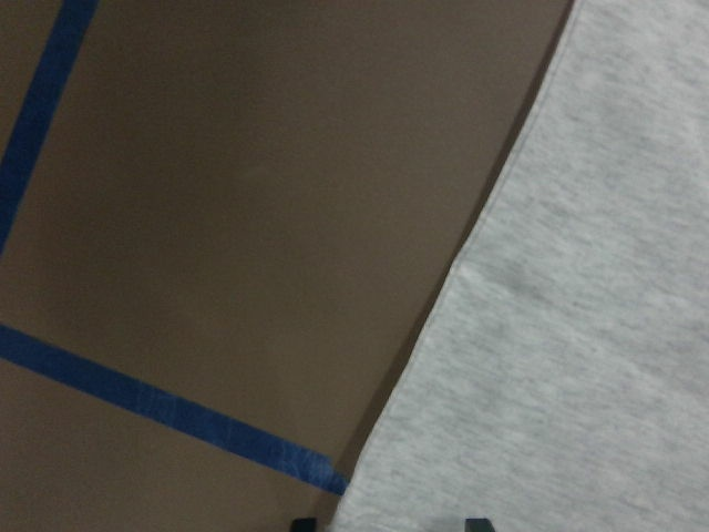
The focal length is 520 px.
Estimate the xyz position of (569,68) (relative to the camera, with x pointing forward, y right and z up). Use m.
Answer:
(0.156, 0.065, 0.061)

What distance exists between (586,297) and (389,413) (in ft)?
0.231

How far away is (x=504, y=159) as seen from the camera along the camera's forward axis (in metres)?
0.157

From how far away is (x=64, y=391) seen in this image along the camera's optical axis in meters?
0.159

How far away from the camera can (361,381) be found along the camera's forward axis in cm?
15.9

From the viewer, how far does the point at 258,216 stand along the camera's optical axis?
6.18 inches

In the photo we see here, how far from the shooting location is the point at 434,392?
15.9 cm

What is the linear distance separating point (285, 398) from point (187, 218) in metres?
0.063

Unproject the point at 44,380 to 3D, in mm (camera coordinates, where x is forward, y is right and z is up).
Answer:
(159, -96, -35)

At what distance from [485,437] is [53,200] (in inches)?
5.95

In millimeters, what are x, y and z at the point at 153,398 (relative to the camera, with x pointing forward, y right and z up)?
(159, -62, -40)

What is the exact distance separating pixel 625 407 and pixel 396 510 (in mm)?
78

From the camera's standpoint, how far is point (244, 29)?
0.508 ft

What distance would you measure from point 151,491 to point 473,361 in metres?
0.108

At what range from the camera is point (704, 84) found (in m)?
0.156

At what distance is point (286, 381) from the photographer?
15.9 cm

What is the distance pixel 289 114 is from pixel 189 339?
0.075 m

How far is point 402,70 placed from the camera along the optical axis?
15.6 centimetres
